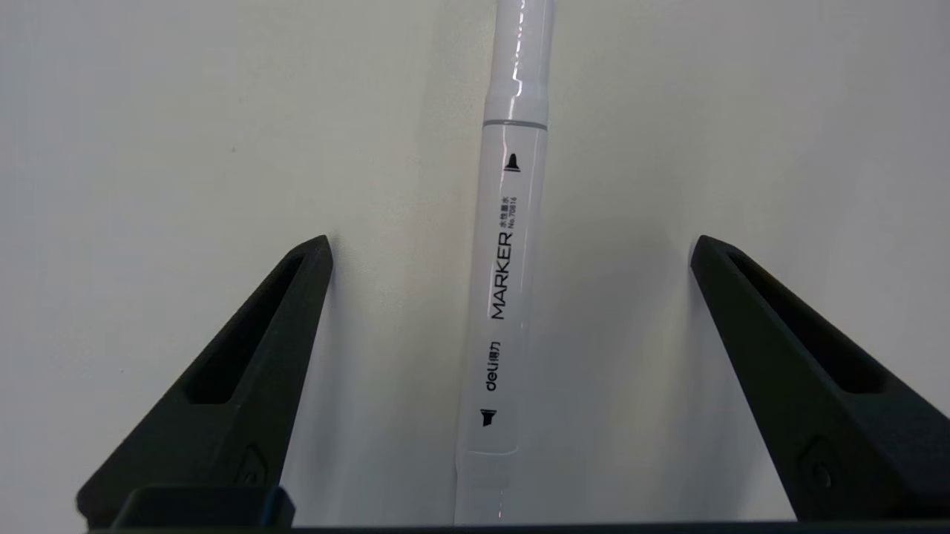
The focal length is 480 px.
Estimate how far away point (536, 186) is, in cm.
11.8
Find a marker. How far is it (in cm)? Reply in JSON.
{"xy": [516, 102], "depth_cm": 11.5}
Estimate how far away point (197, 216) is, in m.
0.132
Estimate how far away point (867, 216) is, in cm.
12.7
